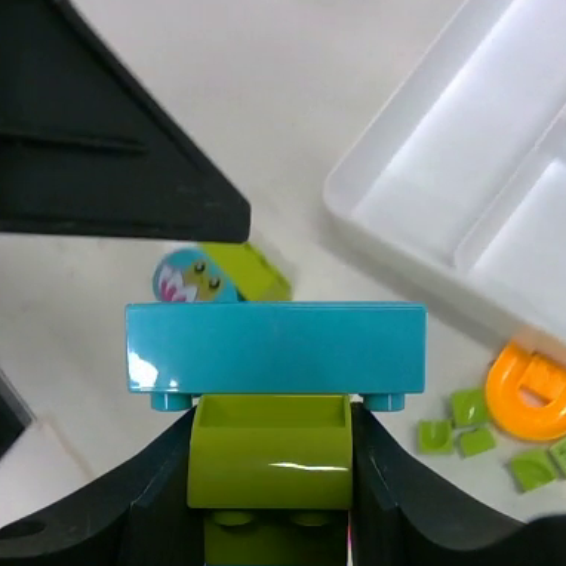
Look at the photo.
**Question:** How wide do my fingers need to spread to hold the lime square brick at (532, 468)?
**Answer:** I'd say 1.8 centimetres.

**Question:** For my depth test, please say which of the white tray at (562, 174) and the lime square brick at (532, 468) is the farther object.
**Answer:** The white tray is deeper.

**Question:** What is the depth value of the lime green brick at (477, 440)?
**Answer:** The depth is 28.3 centimetres.

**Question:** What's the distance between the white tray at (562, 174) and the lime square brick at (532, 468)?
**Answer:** I get 15.8 centimetres.

